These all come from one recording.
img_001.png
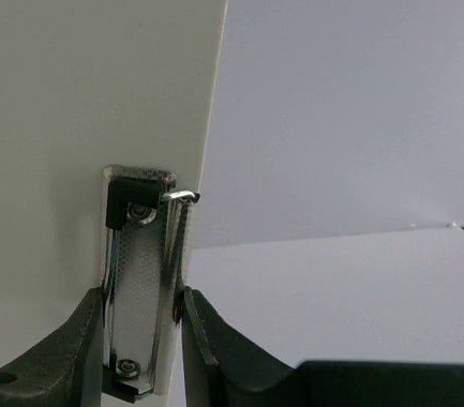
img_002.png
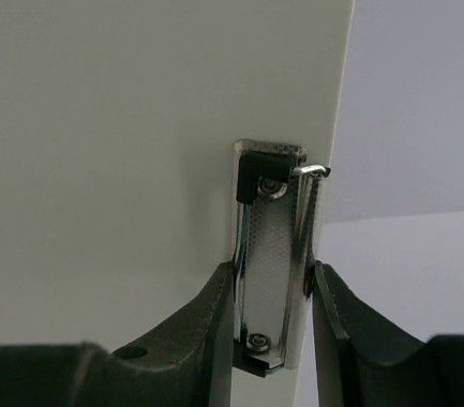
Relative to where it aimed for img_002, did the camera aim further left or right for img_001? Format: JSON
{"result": "right"}
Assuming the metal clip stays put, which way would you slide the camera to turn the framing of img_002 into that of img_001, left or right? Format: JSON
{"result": "right"}
